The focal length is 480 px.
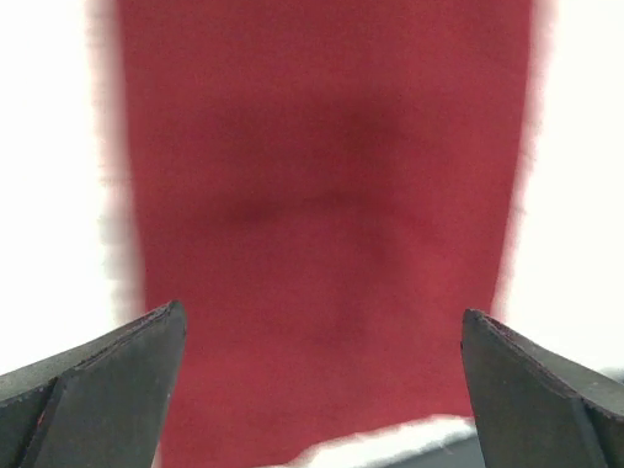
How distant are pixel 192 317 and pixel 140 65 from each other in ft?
0.391

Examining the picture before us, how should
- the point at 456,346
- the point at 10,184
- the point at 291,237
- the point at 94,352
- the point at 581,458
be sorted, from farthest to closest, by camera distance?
the point at 456,346 → the point at 291,237 → the point at 10,184 → the point at 94,352 → the point at 581,458

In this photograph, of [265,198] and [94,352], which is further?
[265,198]

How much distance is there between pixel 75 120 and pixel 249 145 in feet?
0.244

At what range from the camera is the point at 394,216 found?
27.4 cm

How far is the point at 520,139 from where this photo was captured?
296 mm

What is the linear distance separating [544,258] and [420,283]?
0.345 feet

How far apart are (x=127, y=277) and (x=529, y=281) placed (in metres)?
0.262

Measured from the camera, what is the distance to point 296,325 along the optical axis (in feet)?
0.883

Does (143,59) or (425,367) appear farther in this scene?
(425,367)

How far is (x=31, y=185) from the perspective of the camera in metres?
0.213

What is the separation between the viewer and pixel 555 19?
0.928 feet

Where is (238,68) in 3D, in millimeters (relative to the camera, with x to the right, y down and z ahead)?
(-33, -75, 224)

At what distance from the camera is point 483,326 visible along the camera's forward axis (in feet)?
0.401

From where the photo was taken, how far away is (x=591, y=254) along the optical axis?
13.63 inches

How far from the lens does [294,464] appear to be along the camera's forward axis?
0.297 m

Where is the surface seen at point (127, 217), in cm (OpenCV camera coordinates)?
(-8.6, -0.7, 23.0)

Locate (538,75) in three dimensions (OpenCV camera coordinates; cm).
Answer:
(13.8, -9.6, 28.8)

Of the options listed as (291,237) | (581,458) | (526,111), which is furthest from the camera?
(526,111)

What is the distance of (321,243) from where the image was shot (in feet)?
0.860

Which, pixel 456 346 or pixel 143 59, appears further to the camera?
pixel 456 346

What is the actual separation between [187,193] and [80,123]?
53 mm

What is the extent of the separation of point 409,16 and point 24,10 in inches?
6.71
